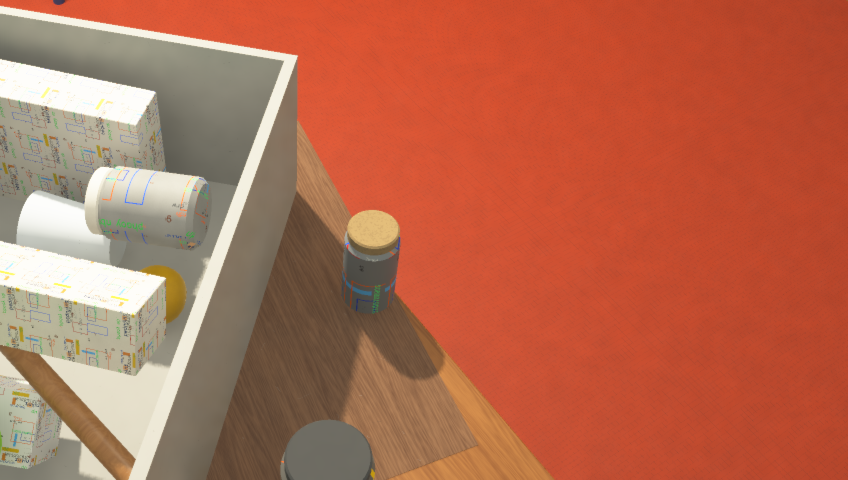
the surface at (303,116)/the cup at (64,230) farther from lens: The surface at (303,116).
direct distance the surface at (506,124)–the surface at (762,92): 0.71 m.
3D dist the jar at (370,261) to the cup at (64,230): 0.35 m.
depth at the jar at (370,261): 1.10 m.
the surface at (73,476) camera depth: 1.00 m.
